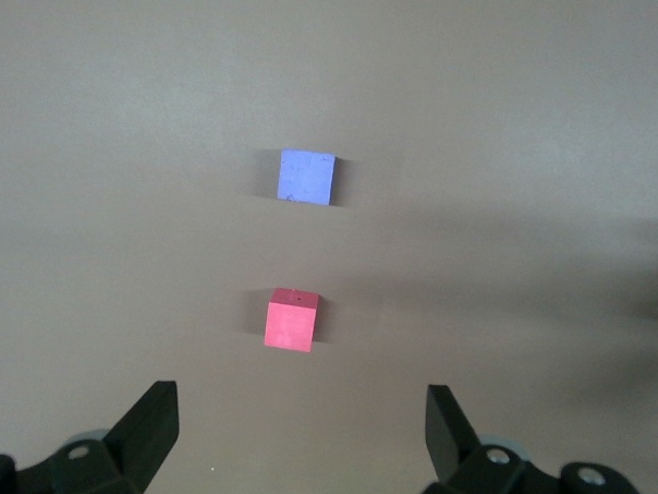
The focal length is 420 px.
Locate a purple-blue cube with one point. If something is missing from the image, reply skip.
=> x=305, y=178
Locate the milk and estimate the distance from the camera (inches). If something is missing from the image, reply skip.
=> skip
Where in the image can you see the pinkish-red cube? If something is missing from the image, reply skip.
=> x=291, y=321
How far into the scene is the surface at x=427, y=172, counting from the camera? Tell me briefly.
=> In camera coordinates, the surface at x=427, y=172 has a depth of 21.5 inches.
